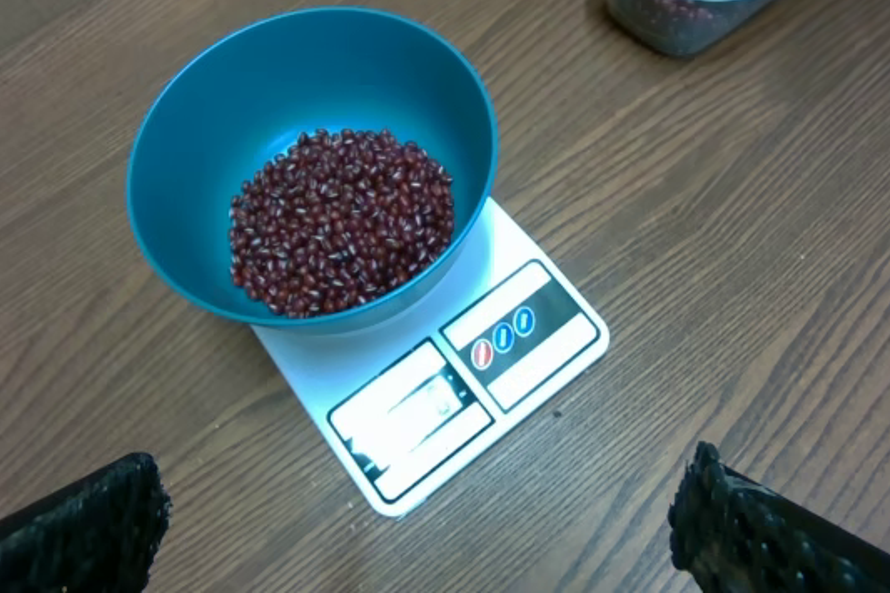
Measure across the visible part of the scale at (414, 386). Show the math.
Real span ≈ 15.2 cm
Edges: (319, 428), (555, 266)
Apparent span = √((555 - 319)² + (428 - 266)²) = 286 px
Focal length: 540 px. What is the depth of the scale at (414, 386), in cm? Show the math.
Distance = focal length × real span / apparent span = 540 × 15.2 / 286 = 28.7 cm
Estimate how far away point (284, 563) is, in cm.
27.1
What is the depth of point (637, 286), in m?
0.311
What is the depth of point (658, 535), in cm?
26.3
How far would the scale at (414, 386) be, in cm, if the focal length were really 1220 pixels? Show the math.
Distance = focal length × real span / apparent span = 1220 × 15.2 / 286 = 64.8 cm
